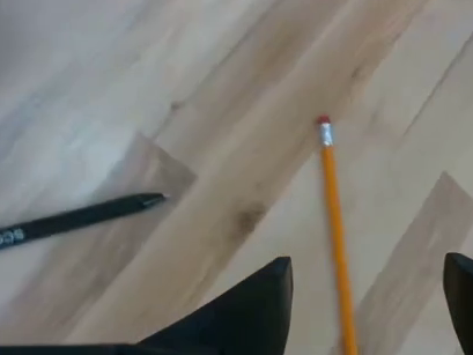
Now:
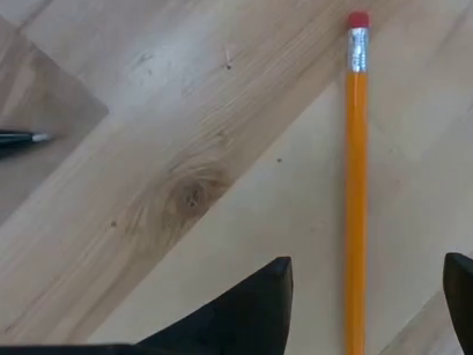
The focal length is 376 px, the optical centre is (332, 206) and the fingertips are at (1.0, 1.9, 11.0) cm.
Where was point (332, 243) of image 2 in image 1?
[324, 241]
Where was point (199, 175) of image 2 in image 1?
[248, 208]
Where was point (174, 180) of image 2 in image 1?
[234, 213]
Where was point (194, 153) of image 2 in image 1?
[245, 196]
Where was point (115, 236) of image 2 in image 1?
[204, 247]
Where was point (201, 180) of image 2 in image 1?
[250, 211]
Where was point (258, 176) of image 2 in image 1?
[281, 206]
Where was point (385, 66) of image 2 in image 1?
[341, 140]
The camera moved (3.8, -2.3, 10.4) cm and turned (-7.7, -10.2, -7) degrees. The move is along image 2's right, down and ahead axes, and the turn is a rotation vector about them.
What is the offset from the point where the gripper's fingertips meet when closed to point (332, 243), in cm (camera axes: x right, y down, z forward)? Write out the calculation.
Same point in image 1: (324, 241)
Lens distortion: small
With the camera's turn undone = (324, 241) rotated by (7.7, 10.2, 7) degrees = (390, 193)
Parallax in x = 390 - 332 = 58 px
Pixels from centre = 390 - 332 = 58 px
Depth = (focal length · move right - pixels from centre · move ahead) / parallax = (376 · 3.8 - 58 · 10.4) / 58 = (1428.8 - 603.2) / 58 = 825.6 / 58 = 14.2 cm
Right of the camera = (x - centre x) · depth / focal length = (332 - 332) · 14.2 / 376 = 0.0 cm
Down from the camera = (y - centre y) · depth / focal length = (243 - 206) · 14.2 / 376 = 1.4 cm
Offset = (right, down, depth) - fingertips = (0.0, 1.4, 14.2) - (1.0, 1.9, 11.0) = (-1.0, -0.5, 3.2) cm
Between the fingers? no
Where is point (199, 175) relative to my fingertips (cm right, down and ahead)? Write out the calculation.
Same point in image 1: (248, 208)
Lens distortion: small
With the camera's turn undone = (248, 208) rotated by (7.7, 10.2, 7) degrees = (319, 152)
Parallax in x = 319 - 199 = 120 px
Pixels from centre = 319 - 332 = -13 px
Depth = (focal length · move right - pixels from centre · move ahead) / parallax = (376 · 3.8 - (-13) · 10.4) / 120 = (1428.8 - (-135.2)) / 120 = 1564 / 120 = 13.0 cm
Right of the camera = (x - centre x) · depth / focal length = (199 - 332) · 13.0 / 376 = -4.6 cm
Down from the camera = (y - centre y) · depth / focal length = (175 - 206) · 13.0 / 376 = -1.1 cm
Offset = (right, down, depth) - fingertips = (-4.6, -1.1, 13.0) - (1.0, 1.9, 11.0) = (-5.6, -3.0, 2.0) cm
Between the fingers? no
